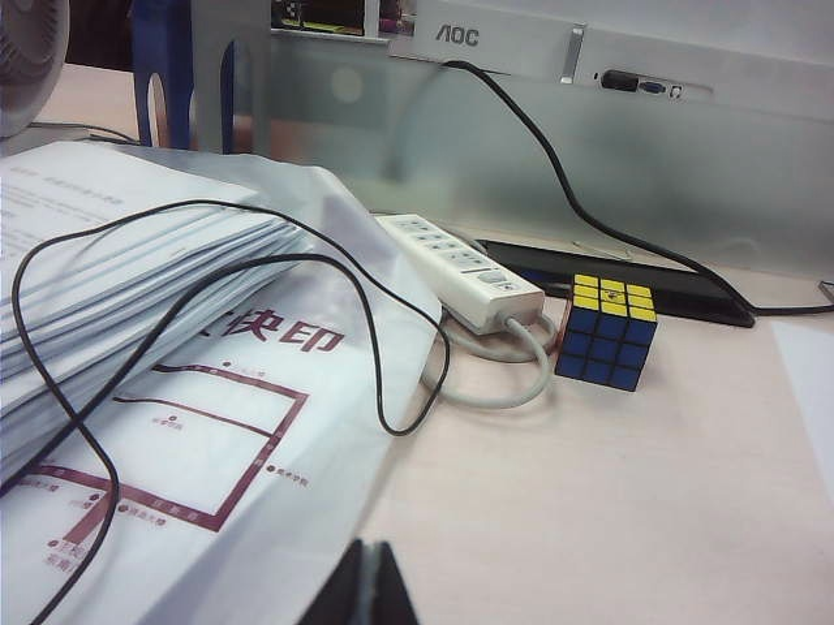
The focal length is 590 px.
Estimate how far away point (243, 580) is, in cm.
24.6
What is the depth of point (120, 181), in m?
0.43
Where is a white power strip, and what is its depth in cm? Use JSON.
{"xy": [482, 293], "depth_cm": 43.5}
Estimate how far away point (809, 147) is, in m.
0.59
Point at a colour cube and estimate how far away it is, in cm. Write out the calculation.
Position in the image: (609, 322)
Edge pixels: (596, 382), (619, 281)
Apparent size = √((619 - 596)² + (382 - 281)²) = 104 px
Physical size ≈ 7.7 cm
Distance = focal length · physical size / apparent size = 590 · 7.7 / 104 = 43.7 cm
